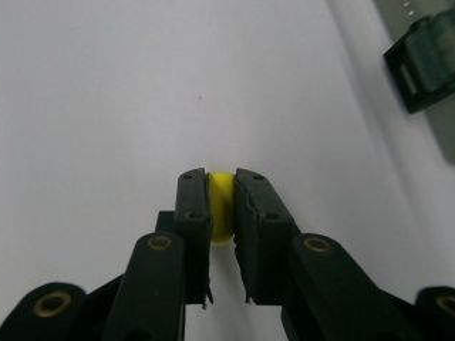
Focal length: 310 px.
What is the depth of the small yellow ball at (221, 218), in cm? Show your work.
Physical span ≈ 2.3 cm
Edge pixels: (221, 172), (221, 245)
Span in the image = 245 − 172 = 73 px
Distance from the camera = focal length × physical span ÷ span in the image = 310 × 2.3 ÷ 73 = 9.8 cm
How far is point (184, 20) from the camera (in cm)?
14.0
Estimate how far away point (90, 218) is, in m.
0.127
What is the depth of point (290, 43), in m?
0.135
